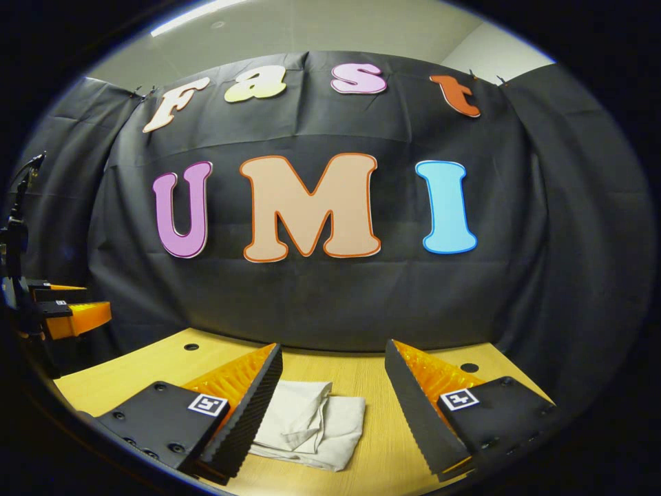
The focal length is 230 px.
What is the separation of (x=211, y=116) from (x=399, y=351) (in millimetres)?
883

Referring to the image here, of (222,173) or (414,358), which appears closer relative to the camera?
(414,358)

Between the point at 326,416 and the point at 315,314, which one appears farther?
the point at 315,314

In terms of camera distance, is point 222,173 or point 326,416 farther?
point 222,173

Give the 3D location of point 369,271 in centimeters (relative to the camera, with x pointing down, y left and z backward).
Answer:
(6.7, -10.0, -55.4)

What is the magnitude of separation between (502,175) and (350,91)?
0.636m

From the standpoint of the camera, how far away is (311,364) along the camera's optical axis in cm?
56.2

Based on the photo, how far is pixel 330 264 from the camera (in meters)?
0.553

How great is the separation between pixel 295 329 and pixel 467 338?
1.754 ft

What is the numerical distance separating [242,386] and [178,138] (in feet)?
2.877

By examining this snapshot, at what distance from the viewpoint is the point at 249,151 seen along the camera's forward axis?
1.802 ft

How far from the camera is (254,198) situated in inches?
21.29

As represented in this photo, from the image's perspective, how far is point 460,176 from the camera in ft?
1.863

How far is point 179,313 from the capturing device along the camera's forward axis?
646 millimetres

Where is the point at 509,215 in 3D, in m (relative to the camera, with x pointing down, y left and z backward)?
(-0.131, -0.604, -0.557)

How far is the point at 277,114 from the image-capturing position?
556 mm

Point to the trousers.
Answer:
(308, 424)

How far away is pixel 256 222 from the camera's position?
21.43 inches
